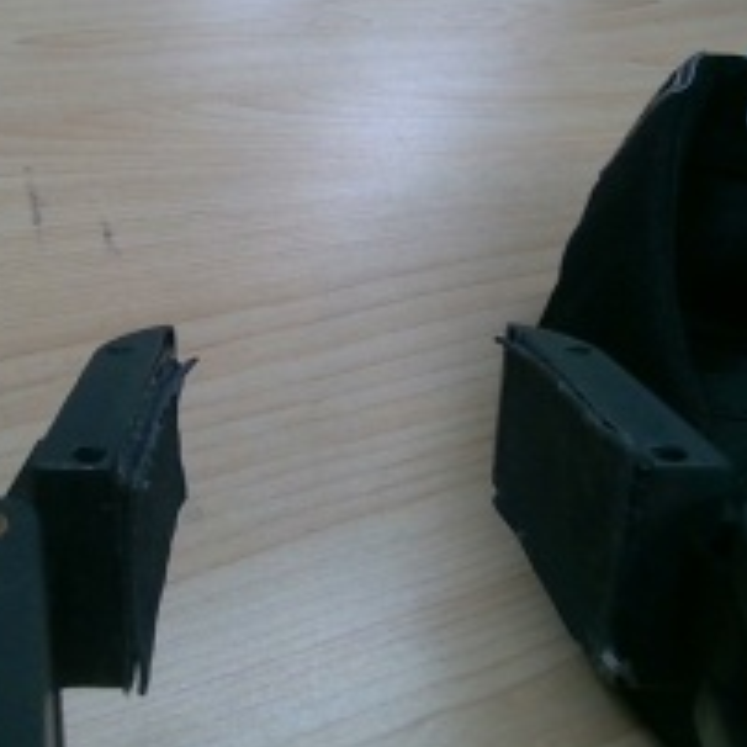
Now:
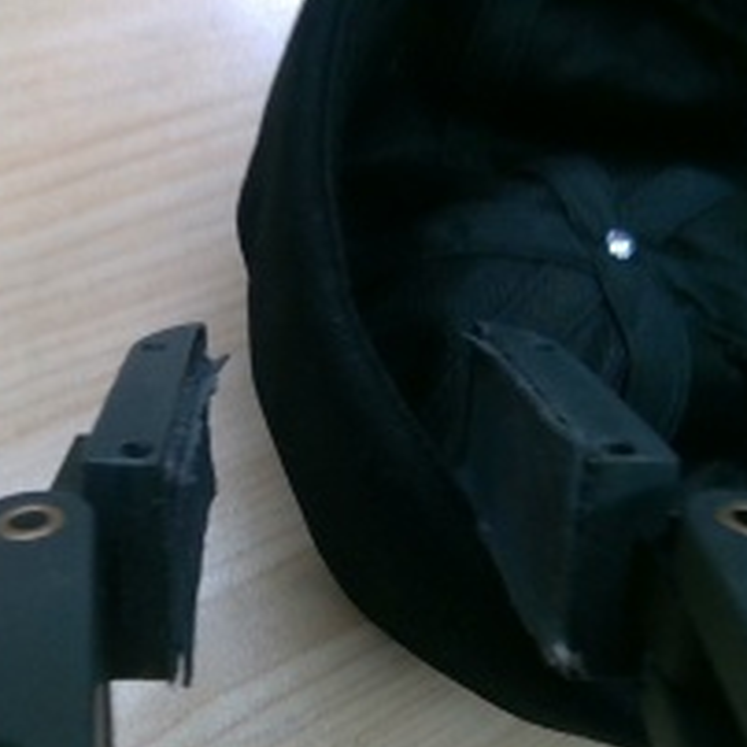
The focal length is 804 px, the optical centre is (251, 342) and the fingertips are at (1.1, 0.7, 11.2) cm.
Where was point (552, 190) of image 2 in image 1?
out of view
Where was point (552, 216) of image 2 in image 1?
out of view
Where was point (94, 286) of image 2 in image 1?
[360, 410]
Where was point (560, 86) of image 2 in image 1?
out of view
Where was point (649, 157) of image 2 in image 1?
out of view
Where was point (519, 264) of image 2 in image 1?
out of view
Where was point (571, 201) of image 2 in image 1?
out of view
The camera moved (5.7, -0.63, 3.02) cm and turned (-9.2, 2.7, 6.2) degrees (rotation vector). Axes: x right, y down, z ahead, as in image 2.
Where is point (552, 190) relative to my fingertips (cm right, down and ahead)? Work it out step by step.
In image 1: out of view, so can't triangulate
Depth by eye ≈ 17.4 cm
Right of the camera = (x − centre x) × depth / focal length = (552 − 251) × 17.4 / 804 = 6.5 cm
Down from the camera = (y − centre y) × depth / focal length = (190 − 342) × 17.4 / 804 = -3.3 cm
Offset = (right, down, depth) − fingertips = (6.5, -3.3, 17.4) − (1.1, 0.7, 11.2) = (5.4, -4.0, 6.2) cm
Is that point where the fingertips would close? no
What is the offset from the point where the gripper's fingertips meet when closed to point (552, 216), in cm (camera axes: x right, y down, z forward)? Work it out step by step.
In image 1: out of view, so can't triangulate
Depth by eye ≈ 17.1 cm
Right of the camera = (x − centre x) × depth / focal length = (552 − 251) × 17.1 / 804 = 6.4 cm
Down from the camera = (y − centre y) × depth / focal length = (216 − 342) × 17.1 / 804 = -2.7 cm
Offset = (right, down, depth) − fingertips = (6.4, -2.7, 17.1) − (1.1, 0.7, 11.2) = (5.3, -3.4, 5.9) cm
Is that point where the fingertips would close? no
